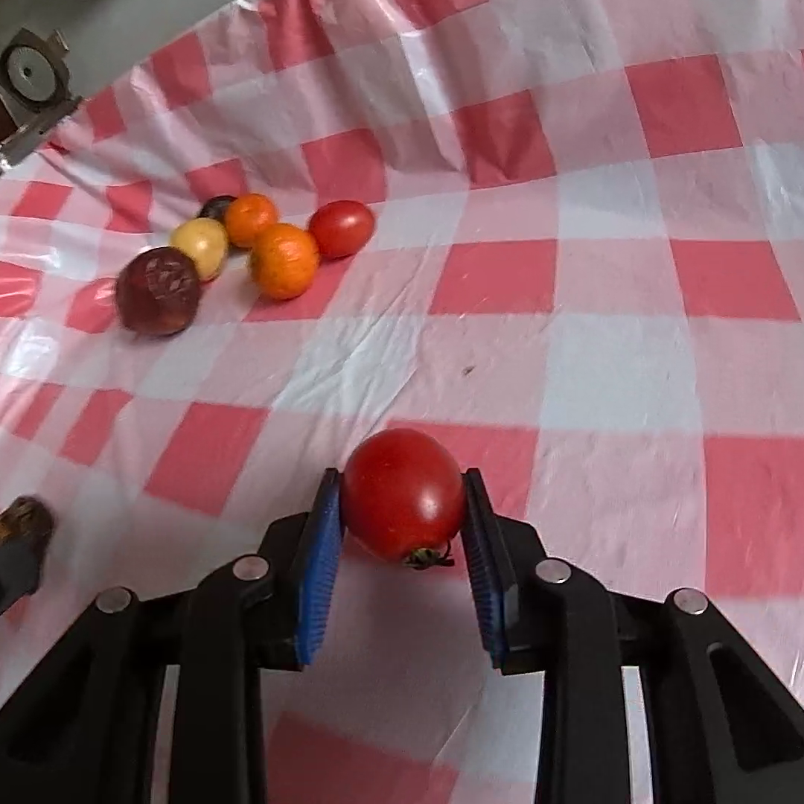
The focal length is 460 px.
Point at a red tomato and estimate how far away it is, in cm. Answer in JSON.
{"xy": [400, 483], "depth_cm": 10.3}
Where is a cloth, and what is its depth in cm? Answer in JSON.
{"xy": [674, 167], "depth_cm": 19.4}
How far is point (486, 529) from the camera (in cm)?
9.1
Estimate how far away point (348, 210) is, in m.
0.240
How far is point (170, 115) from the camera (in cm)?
28.3
